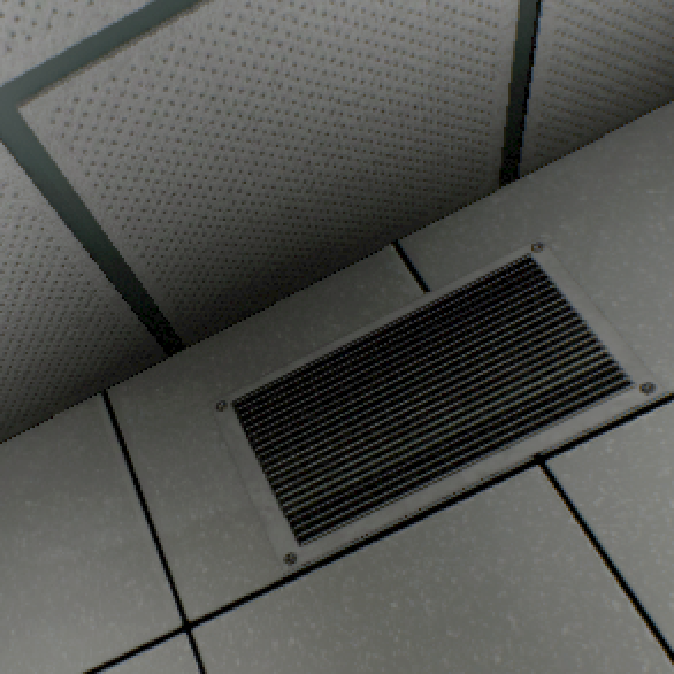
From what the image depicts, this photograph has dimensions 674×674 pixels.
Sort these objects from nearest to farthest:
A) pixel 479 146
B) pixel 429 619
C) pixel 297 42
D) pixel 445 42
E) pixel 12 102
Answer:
pixel 12 102 < pixel 297 42 < pixel 445 42 < pixel 429 619 < pixel 479 146

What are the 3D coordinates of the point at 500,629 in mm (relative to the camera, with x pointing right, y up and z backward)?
(335, -635, -1656)

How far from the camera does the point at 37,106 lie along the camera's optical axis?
1194 mm

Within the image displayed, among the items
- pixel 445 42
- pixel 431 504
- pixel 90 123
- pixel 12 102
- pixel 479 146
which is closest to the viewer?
pixel 12 102

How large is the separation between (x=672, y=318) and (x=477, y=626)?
867mm

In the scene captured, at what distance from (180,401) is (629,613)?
3.77ft

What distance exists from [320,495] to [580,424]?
0.62m

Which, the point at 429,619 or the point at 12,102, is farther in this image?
the point at 429,619

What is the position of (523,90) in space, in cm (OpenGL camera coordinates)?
(41, 56, -185)

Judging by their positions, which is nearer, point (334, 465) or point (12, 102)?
point (12, 102)

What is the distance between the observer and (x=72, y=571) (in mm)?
1799

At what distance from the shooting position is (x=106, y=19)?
114cm

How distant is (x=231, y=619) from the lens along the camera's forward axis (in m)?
1.71

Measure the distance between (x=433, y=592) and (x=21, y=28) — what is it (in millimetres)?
1401

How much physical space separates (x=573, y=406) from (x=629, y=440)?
0.44 feet

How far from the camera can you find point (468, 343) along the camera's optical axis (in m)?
1.95

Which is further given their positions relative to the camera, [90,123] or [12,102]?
[90,123]

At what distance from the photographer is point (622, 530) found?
1.73 meters

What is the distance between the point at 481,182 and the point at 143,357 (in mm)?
1010

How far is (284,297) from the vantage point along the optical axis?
6.82ft

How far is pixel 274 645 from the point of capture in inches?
66.1

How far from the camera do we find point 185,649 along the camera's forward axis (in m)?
1.69

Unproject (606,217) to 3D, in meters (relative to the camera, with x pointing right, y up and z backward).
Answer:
(0.66, 0.30, -2.07)
